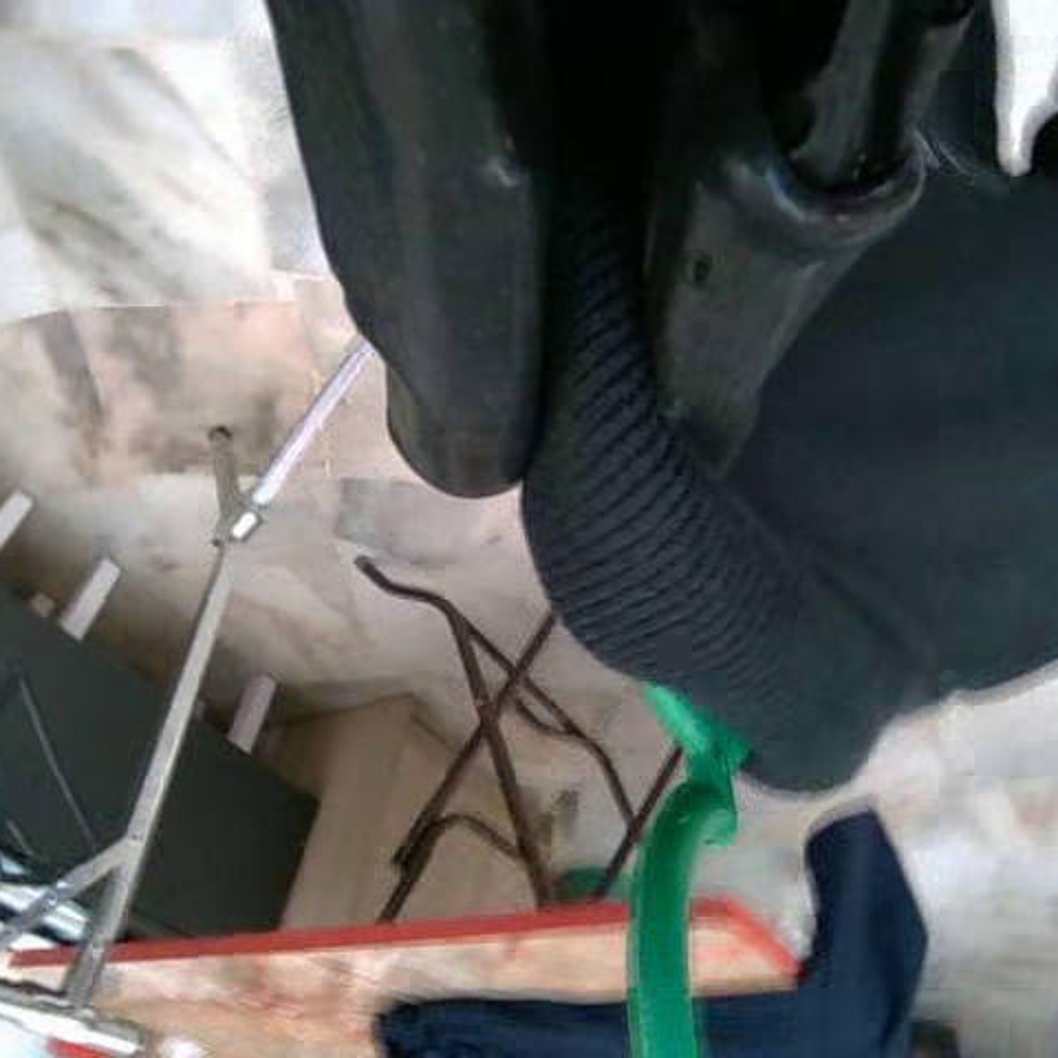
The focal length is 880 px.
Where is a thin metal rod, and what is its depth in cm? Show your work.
Position in the image: (106, 920)
Edge pixels: (77, 1004), (233, 556)
Apparent size = sqrt((233 - 77)^2 + (1004 - 556)^2) = 474 px
Physical size ≈ 42.9 cm
Distance = focal length * physical size / apparent size = 880 * 42.9 / 474 = 79.6 cm
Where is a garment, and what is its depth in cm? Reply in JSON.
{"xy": [851, 1003], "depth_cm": 65.4}
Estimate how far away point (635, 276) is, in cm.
6.8
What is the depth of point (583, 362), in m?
0.070
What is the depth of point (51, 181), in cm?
100.0
